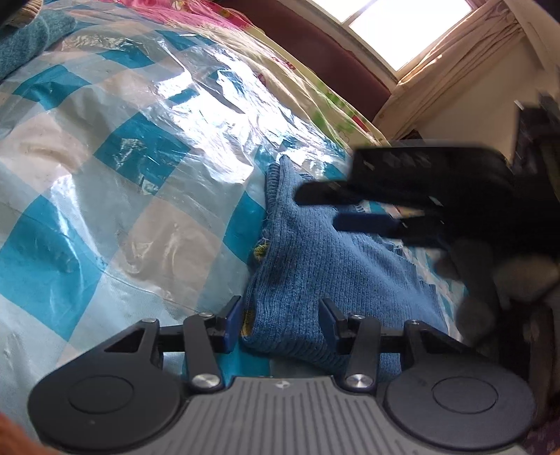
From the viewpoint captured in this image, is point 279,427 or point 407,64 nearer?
point 279,427

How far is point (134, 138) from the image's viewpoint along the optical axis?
0.500 ft

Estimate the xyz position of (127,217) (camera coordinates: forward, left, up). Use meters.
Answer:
(0.131, 0.089, 0.015)

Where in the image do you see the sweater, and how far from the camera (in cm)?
(315, 266), 18.7 cm

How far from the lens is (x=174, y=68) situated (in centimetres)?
23.7

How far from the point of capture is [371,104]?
1.769 meters

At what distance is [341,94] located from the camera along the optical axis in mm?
1743

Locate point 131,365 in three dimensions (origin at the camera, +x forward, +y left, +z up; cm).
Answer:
(5.9, 4.2, -3.5)

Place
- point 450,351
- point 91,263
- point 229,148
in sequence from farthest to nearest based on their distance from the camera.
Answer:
point 229,148
point 91,263
point 450,351

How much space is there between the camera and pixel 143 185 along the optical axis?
0.146 m

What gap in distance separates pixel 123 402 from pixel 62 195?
11.6cm

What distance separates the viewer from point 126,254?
0.123 meters

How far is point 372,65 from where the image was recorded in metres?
1.700

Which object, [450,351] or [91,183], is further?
[91,183]

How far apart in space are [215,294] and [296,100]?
0.500 meters

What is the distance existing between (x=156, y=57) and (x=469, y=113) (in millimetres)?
2478

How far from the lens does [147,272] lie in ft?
0.418
